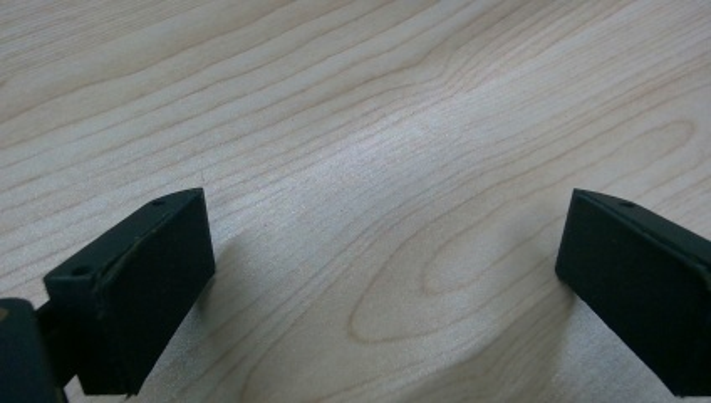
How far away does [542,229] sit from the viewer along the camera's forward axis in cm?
6.6

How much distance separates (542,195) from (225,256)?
60 millimetres

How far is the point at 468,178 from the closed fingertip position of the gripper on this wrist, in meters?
0.046

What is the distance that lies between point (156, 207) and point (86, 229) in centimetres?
2.8

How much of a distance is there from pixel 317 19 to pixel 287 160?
4.1cm

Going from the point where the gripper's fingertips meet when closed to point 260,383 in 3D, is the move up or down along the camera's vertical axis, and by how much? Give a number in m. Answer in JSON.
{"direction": "down", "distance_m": 0.020}

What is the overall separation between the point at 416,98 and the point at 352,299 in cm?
4.5

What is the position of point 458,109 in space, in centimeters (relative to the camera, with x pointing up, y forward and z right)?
(2.0, 7.7, 2.2)

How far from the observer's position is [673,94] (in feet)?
0.264

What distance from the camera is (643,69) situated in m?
0.083

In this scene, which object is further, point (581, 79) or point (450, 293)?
point (581, 79)

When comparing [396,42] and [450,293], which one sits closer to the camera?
[450,293]

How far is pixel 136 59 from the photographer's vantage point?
0.271 ft

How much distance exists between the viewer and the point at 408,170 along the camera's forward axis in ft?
0.233

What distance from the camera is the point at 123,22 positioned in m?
0.088

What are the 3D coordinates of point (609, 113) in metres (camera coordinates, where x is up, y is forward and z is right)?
(0.019, 0.078, 0.055)

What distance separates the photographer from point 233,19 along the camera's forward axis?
0.088 metres

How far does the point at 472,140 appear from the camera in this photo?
74 millimetres

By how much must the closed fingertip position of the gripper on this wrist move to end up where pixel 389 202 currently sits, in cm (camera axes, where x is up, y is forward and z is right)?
(0.7, -4.5, -0.3)

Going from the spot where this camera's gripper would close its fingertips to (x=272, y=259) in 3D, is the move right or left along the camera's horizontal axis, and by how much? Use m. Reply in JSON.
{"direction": "left", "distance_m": 0.024}

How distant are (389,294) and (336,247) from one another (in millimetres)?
12

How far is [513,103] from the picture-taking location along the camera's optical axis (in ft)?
0.257

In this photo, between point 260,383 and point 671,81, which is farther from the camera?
point 671,81

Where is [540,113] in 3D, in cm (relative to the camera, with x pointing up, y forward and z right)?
(1.9, 7.7, 4.0)

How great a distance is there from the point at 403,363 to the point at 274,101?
5.7 centimetres
